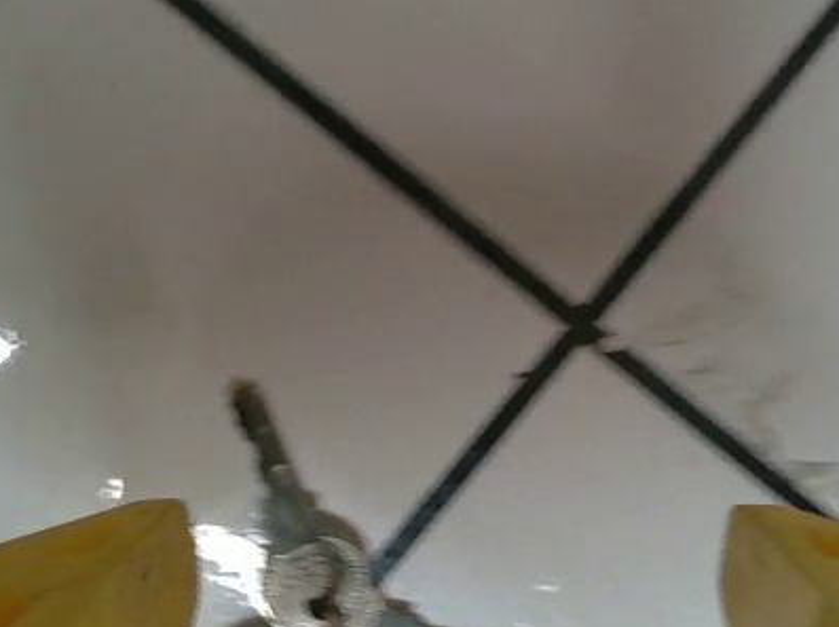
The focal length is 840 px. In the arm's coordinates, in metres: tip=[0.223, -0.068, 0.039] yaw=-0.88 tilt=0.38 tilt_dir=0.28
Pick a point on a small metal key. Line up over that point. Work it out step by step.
Small metal key: pixel (313, 581)
Where the gripper would land: (422, 442)
Error right in the image ≈ -0.017 m
Error up in the image ≈ -0.021 m
Image right, in the arm's axes = (cos(yaw), sin(yaw)) = (cos(-0.88), sin(-0.88)) = (0.637, -0.771)
Image up, in the arm's axes = (-sin(yaw), cos(yaw)) = (0.771, 0.637)
Move = error right * image right + error up * image up = -0.017 * (0.637, -0.771) + (-0.021) * (0.771, 0.637) = (-0.027, 0.000) m
Goal = tip + move = (0.223, -0.068) + (-0.027, 0.000) = (0.196, -0.068) m
Distance to move = sqrt((-0.027)^2 + 0.000^2) = 0.027 m
Lined up to begin with (within 0.02 m)? 0.027 >= 0.02, so no
